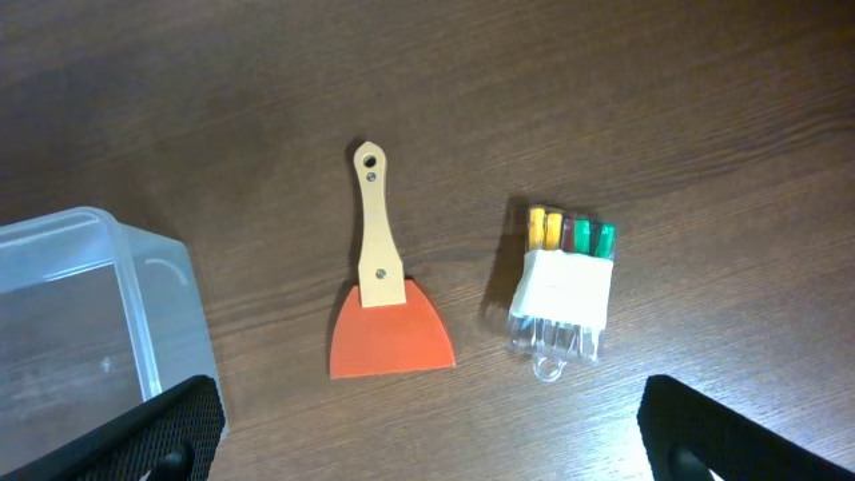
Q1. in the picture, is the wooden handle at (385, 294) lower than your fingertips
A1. No

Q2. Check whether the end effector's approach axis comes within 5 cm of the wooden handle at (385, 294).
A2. No

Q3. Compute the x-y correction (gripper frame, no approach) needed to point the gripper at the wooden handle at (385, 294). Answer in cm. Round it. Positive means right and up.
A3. (-3, -11)

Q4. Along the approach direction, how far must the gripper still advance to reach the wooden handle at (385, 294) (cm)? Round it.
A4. 21

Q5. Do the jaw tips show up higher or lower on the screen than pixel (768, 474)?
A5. Higher

